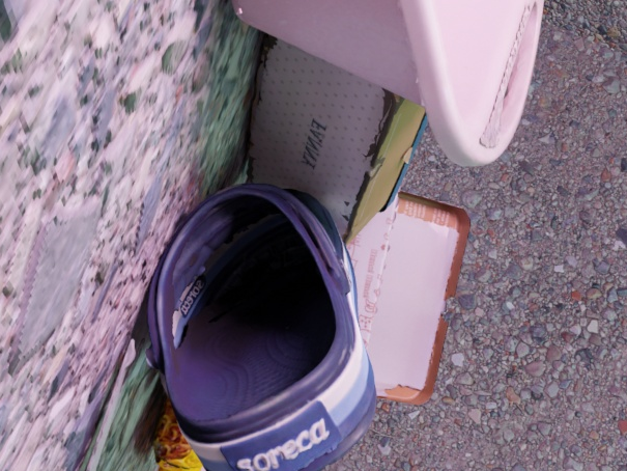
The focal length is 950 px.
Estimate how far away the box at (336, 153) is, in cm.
54.3
